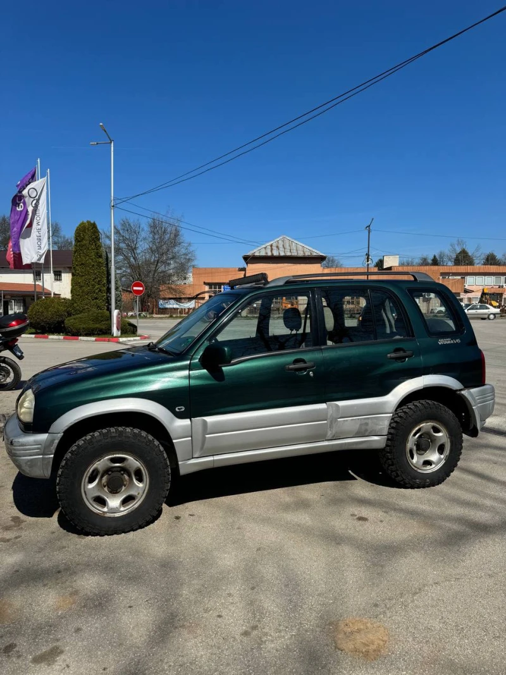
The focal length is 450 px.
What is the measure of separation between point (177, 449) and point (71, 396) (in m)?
0.86

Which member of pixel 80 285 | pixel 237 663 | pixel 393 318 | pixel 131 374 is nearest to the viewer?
pixel 237 663

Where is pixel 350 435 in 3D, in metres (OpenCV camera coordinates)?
(0.83, 0.83, 3.83)

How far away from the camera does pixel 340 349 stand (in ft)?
12.6

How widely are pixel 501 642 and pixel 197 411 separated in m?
2.24

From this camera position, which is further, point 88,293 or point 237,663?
point 88,293

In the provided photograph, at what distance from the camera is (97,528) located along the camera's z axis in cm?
327

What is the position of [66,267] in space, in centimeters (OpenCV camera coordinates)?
(-2081, -781, 5019)

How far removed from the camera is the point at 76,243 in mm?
23219

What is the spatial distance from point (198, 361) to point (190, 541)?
1308 mm

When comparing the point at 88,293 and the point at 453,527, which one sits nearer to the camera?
the point at 453,527

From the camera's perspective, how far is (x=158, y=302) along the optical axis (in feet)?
210

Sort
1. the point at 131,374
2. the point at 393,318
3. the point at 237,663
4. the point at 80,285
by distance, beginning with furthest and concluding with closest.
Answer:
1. the point at 80,285
2. the point at 393,318
3. the point at 131,374
4. the point at 237,663

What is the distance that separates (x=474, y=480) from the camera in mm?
4320

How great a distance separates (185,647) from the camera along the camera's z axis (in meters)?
2.24

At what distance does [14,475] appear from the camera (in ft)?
14.9

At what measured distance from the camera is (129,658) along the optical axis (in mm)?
2162

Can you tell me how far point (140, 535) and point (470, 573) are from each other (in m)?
2.27

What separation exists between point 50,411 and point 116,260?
196 feet

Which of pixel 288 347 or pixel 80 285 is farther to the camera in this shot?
pixel 80 285

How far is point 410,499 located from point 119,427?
255 centimetres

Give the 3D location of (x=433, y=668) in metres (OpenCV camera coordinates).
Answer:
(0.84, 1.54, 2.09)

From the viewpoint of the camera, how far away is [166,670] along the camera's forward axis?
2.09 meters
